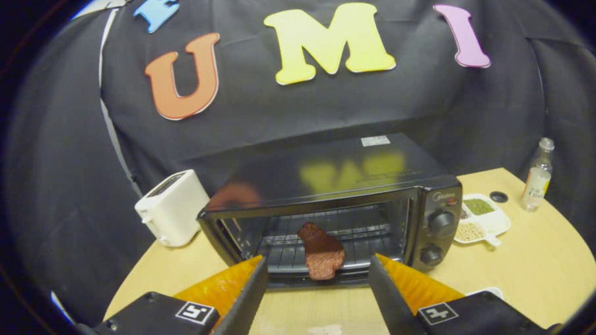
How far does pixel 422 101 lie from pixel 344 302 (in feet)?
1.993

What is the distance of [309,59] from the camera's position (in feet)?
1.743

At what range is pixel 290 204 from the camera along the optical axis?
0.217 meters

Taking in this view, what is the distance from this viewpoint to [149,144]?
641 mm

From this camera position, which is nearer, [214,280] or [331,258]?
[214,280]

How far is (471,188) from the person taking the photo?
1.319ft

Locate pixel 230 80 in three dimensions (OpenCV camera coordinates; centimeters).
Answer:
(-20.9, -29.9, 56.6)

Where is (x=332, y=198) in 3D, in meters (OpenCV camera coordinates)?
(0.035, 0.035, 0.209)

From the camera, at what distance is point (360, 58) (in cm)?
50.9

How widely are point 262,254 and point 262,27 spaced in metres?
0.690

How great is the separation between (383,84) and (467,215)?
449 millimetres

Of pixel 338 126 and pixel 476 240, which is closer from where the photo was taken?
pixel 476 240

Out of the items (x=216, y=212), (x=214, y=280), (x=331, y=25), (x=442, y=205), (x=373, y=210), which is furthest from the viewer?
(x=331, y=25)

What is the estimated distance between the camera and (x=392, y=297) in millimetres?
81

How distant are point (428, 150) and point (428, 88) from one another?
22.2cm

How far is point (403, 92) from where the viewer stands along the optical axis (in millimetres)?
519

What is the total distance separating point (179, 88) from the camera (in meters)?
0.580

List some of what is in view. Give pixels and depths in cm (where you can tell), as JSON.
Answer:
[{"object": "clear bottle", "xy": [537, 175]}, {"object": "food", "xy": [321, 252], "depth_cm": 28.3}, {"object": "tabletop", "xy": [548, 266]}, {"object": "dark cap", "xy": [499, 196], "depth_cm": 33.1}, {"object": "toaster oven", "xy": [350, 200], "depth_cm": 20.5}, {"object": "white toaster", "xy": [171, 208], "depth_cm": 45.2}]
